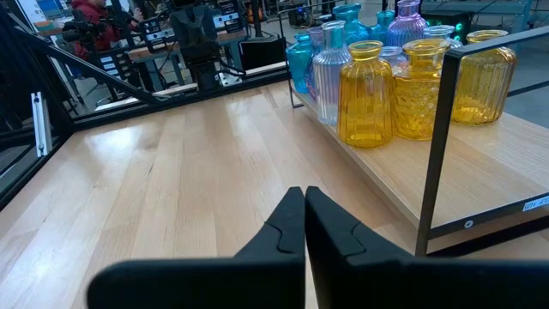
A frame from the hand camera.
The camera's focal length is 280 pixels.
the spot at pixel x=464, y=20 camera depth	3.10m
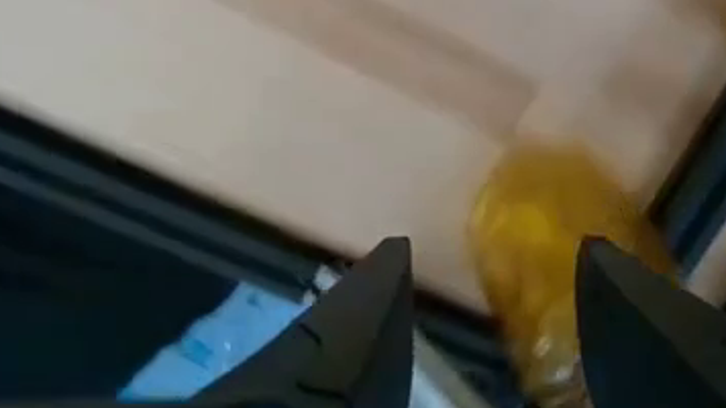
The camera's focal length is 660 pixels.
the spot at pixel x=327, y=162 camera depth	0.27m
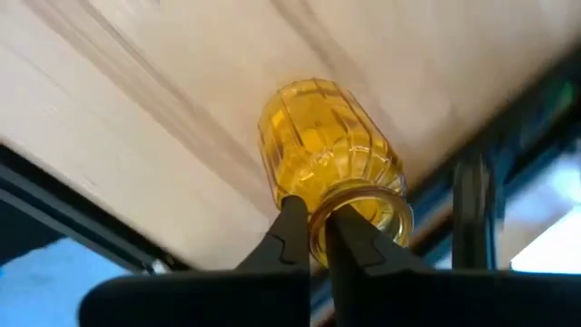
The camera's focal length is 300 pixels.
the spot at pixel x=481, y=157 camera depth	0.22m
